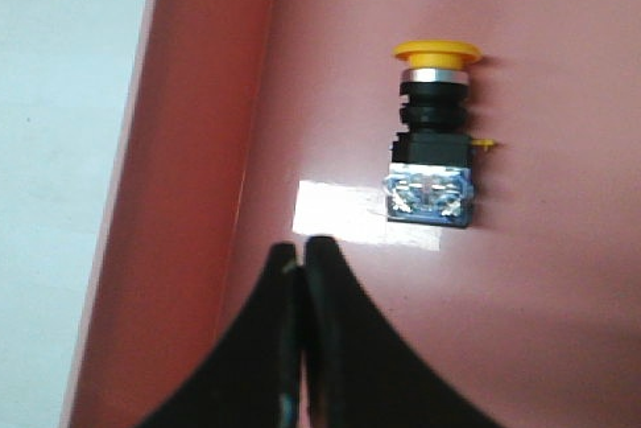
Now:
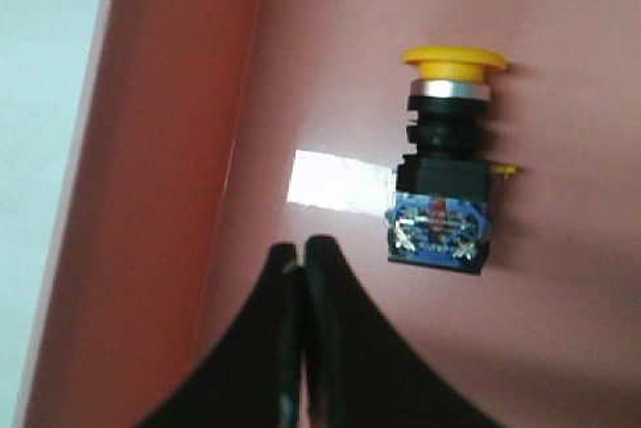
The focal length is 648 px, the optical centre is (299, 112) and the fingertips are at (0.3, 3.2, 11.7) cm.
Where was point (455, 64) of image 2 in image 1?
[438, 54]
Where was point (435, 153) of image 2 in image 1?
[424, 129]
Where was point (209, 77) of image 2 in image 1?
[229, 80]
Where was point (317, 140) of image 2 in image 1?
[322, 130]
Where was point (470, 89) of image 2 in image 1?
[451, 75]
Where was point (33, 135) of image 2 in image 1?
[74, 135]
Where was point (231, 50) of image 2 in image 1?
[247, 58]
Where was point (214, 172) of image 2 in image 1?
[234, 165]
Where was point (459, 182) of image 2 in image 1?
[445, 152]
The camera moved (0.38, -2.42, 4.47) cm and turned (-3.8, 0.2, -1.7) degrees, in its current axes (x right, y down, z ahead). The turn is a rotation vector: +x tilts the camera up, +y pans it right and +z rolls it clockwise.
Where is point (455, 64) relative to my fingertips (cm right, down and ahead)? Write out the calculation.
In image 1: (438, 54)
Lens distortion: small
With the camera's turn undone = (438, 54) rotated by (3.8, -0.2, 1.7) degrees = (439, 15)
Disparity in y = 15 - 64 = -49 px
Pixels from centre = 15 - 112 = -97 px
Depth = (focal length * move down - pixels from centre * move ahead) / disparity = (648 * (-2.42) - (-97) * 4.47) / (-49) = (-1568.16 - (-433.59)) / (-49) = -1134.57 / (-49) = 23.2 cm
Right of the camera = (x - centre x) * depth / focal length = (455 - 299) * 23.2 / 648 = 5.6 cm
Down from the camera = (y - centre y) * depth / focal length = (64 - 112) * 23.2 / 648 = -1.7 cm
From the fingertips = (right, down, depth) - fingertips = (5.6, -1.7, 23.2) - (0.3, 3.2, 11.7) = (5.3, -4.9, 11.5) cm
Between the fingers? no
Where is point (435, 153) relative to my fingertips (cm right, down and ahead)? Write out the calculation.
In image 1: (424, 129)
Lens distortion: small
With the camera's turn undone = (424, 129) rotated by (3.8, -0.2, 1.7) degrees = (422, 90)
Disparity in y = 90 - 153 = -63 px
Pixels from centre = 90 - 112 = -22 px
Depth = (focal length * move down - pixels from centre * move ahead) / disparity = (648 * (-2.42) - (-22) * 4.47) / (-63) = (-1568.16 - (-98.34)) / (-63) = -1469.82 / (-63) = 23.3 cm
Right of the camera = (x - centre x) * depth / focal length = (435 - 299) * 23.3 / 648 = 4.9 cm
Down from the camera = (y - centre y) * depth / focal length = (153 - 112) * 23.3 / 648 = 1.5 cm
From the fingertips = (right, down, depth) - fingertips = (4.9, 1.5, 23.3) - (0.3, 3.2, 11.7) = (4.6, -1.7, 11.6) cm
Between the fingers? no
